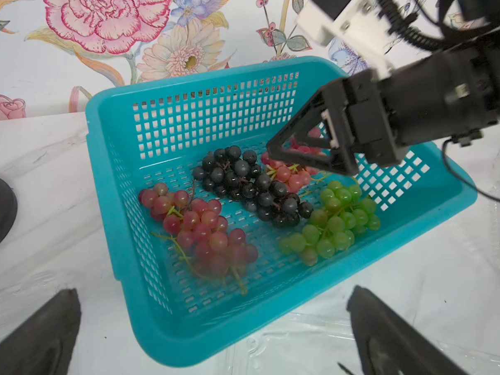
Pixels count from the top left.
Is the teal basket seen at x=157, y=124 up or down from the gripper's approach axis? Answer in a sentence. In the end effector's frame, the vertical direction toward the teal basket seen at x=157, y=124 is down.
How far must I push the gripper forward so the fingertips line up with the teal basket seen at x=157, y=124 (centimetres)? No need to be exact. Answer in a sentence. The approach-axis offset between the TCP and the teal basket seen at x=157, y=124 is 26 centimetres.
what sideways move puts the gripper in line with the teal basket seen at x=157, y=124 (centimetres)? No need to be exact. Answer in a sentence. The left/right gap between the gripper fingers and the teal basket seen at x=157, y=124 measures 7 centimetres left.
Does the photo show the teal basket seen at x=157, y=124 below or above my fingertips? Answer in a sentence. In the photo, the teal basket seen at x=157, y=124 is above the fingertips.
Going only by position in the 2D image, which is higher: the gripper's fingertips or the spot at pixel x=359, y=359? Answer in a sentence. In the 2D image, the gripper's fingertips appear higher than the spot at pixel x=359, y=359.
